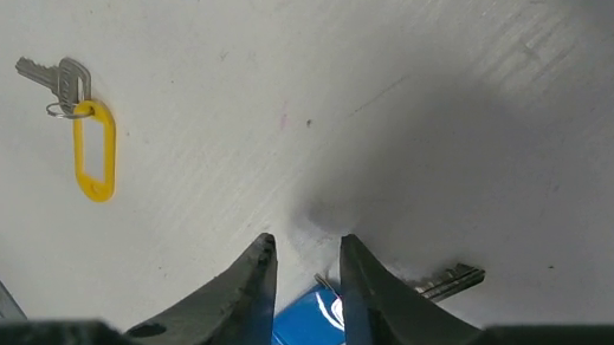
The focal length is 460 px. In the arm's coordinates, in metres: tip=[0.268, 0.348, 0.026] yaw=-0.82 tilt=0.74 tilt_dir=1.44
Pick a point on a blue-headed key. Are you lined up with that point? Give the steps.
Blue-headed key: pixel (302, 330)
Going straight down, the gripper lands at: (321, 233)
Gap right in the picture ≈ -0.006 m
Gap up in the picture ≈ -0.041 m
Picture right, in the arm's axes = (cos(yaw), sin(yaw)) = (cos(-0.82), sin(-0.82)) = (0.682, -0.731)
Picture up, in the arm's axes = (-sin(yaw), cos(yaw)) = (0.731, 0.682)
Move = gap right × picture right + gap up × picture up = -0.006 × (0.682, -0.731) + (-0.041) × (0.731, 0.682) = (-0.034, -0.024) m
New position = tip + move = (0.268, 0.348) + (-0.034, -0.024) = (0.234, 0.324) m
Distance to move = √((-0.034)² + (-0.024)²) = 0.042 m
Lined up (within 0.02 m)? 0.042 ≥ 0.02, so no
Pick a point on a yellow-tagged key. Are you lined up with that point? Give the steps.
Yellow-tagged key: pixel (96, 186)
Going straight down, the gripper lands at: (321, 233)
Gap right in the picture ≈ -0.119 m
Gap up in the picture ≈ -0.003 m
Picture right, in the arm's axes = (cos(yaw), sin(yaw)) = (cos(-0.82), sin(-0.82)) = (0.682, -0.731)
Picture up, in the arm's axes = (-sin(yaw), cos(yaw)) = (0.731, 0.682)
Move = gap right × picture right + gap up × picture up = -0.119 × (0.682, -0.731) + (-0.003) × (0.731, 0.682) = (-0.083, 0.085) m
New position = tip + move = (0.268, 0.348) + (-0.083, 0.085) = (0.185, 0.433) m
Distance to move = √((-0.083)² + 0.085²) = 0.119 m
Lined up (within 0.02 m)? 0.119 ≥ 0.02, so no
